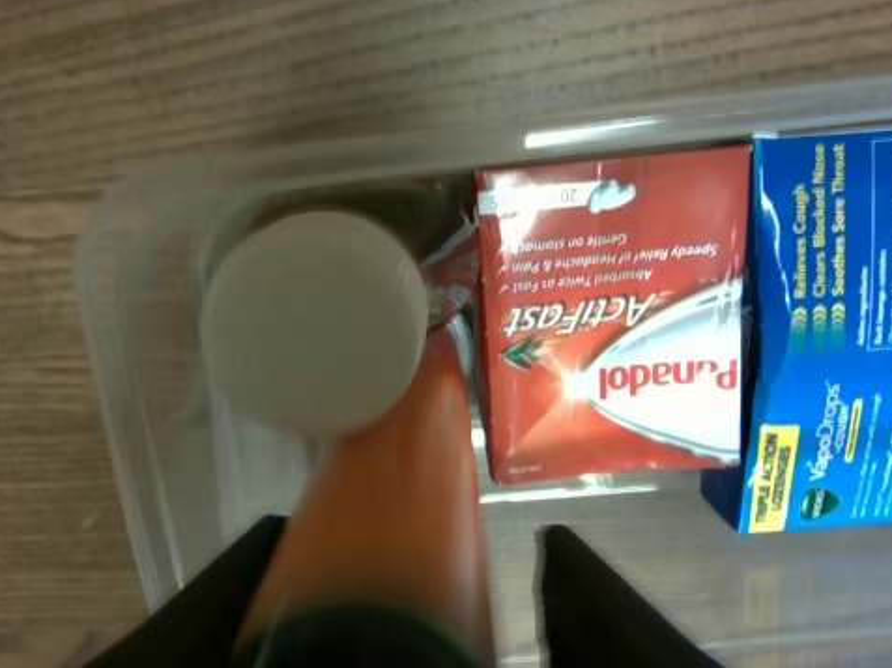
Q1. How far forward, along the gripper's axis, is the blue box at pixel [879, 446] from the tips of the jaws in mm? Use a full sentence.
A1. Along where the gripper points, the separation between its tips and the blue box at pixel [879, 446] is 66 millimeters.

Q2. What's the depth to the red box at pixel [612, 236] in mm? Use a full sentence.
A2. From the viewpoint of this photo, the red box at pixel [612, 236] is 155 millimeters away.

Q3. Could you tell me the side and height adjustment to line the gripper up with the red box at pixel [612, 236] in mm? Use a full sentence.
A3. The horizontal and vertical correction to target the red box at pixel [612, 236] is 51 millimeters right and 26 millimeters up.

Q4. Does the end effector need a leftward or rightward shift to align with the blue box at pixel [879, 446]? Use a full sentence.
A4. Horizontally, the blue box at pixel [879, 446] is offset from the gripper to the right.

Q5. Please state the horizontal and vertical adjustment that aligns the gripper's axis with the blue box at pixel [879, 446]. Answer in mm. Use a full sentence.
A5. The sideways and vertical offset from the gripper's axis to the blue box at pixel [879, 446] is 130 millimeters right and 29 millimeters down.

